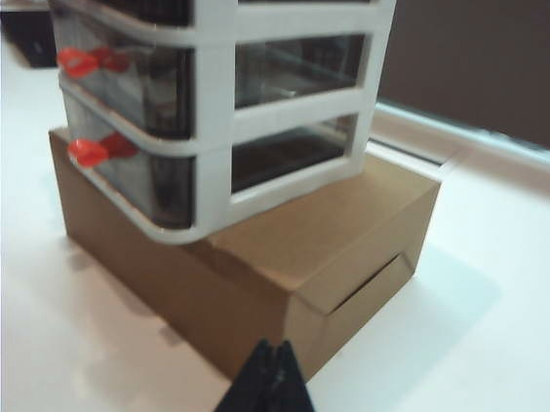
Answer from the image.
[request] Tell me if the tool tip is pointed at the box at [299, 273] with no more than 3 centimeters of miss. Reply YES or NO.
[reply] NO
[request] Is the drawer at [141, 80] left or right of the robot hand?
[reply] Left, no doubt.
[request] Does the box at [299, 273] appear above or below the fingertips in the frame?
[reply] In the frame, the box at [299, 273] is above the fingertips.
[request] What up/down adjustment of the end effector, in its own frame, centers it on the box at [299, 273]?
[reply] It's 72 millimeters down.
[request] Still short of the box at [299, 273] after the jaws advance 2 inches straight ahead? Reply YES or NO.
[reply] YES
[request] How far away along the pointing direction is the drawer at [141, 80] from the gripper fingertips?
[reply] I'd say 131 millimeters.
